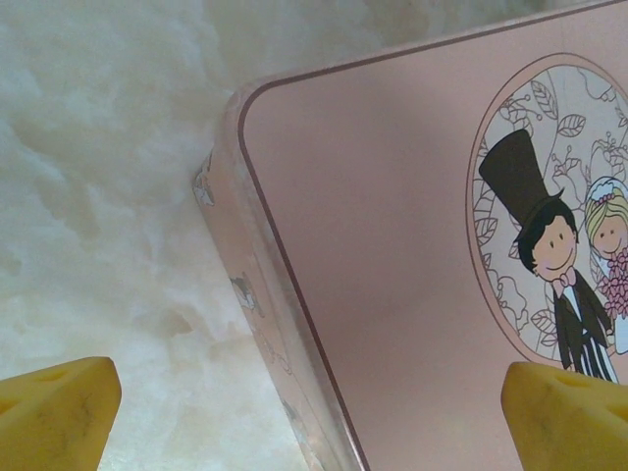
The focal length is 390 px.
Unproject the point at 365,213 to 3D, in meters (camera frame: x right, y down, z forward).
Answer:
(0.016, -0.007, 0.107)

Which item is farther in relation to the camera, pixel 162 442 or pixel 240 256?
pixel 162 442

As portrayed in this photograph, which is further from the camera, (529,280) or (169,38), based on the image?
(169,38)

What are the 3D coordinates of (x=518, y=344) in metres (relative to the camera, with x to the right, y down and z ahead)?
(0.072, 0.036, 0.130)

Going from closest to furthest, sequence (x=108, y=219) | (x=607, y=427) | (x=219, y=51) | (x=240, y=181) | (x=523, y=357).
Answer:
(x=607, y=427) < (x=240, y=181) < (x=523, y=357) < (x=108, y=219) < (x=219, y=51)

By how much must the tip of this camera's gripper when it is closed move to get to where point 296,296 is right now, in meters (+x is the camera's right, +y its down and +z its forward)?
(-0.004, -0.020, 0.004)

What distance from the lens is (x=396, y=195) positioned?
11.1cm

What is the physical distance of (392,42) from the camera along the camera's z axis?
21.7cm

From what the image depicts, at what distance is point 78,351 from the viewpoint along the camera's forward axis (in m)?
0.152

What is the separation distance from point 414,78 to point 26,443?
0.126m

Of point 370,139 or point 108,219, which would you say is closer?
point 370,139

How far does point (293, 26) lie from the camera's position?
0.636ft

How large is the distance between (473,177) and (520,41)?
5.5cm

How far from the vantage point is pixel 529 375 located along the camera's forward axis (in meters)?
0.084

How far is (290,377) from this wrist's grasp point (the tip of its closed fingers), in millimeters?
52

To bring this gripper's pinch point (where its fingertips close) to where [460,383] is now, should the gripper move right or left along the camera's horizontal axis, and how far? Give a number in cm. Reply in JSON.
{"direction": "right", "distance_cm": 4.7}

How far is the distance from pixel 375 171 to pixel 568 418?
0.233 feet

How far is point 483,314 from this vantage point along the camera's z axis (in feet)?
0.406

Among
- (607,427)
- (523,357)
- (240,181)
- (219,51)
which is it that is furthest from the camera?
(219,51)

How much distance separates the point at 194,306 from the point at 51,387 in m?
0.096

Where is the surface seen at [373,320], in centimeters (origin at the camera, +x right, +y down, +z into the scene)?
(1.8, 2.3, 10.7)

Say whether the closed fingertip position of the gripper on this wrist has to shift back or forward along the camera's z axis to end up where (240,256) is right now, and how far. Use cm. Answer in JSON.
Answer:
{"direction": "forward", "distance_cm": 4.4}

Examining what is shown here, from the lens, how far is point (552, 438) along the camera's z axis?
7.7cm

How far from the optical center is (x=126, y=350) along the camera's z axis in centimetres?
15.9

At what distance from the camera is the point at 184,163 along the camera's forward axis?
0.171 metres

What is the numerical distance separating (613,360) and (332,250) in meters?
0.132

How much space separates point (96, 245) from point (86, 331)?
34 mm
